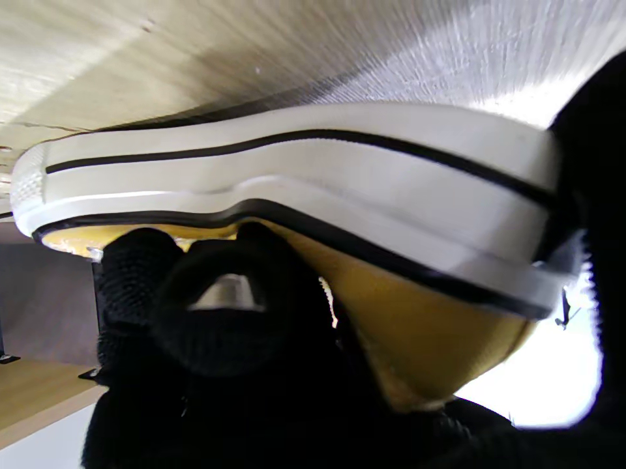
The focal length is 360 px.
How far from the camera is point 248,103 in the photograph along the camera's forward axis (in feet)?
0.368

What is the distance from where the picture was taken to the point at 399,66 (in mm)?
99

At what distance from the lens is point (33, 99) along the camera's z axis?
0.085m

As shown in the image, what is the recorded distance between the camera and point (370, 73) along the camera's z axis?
0.103 meters

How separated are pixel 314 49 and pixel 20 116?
8.4 centimetres

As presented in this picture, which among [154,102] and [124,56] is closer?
[124,56]

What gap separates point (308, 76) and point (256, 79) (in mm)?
14

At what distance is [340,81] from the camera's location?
0.105m

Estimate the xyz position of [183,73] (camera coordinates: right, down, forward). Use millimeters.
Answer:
(-32, -40, 85)

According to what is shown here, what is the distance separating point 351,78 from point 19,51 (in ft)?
0.258

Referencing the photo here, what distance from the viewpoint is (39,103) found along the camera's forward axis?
8.9 centimetres

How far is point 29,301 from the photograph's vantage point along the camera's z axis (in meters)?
0.417

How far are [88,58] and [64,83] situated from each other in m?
0.014

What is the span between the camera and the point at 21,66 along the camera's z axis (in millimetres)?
69

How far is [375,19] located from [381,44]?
0.039 feet

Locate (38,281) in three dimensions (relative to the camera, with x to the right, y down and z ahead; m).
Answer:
(-0.342, 0.058, 0.423)

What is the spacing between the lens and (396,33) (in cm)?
8.2

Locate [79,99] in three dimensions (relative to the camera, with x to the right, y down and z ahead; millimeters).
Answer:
(-62, -36, 90)
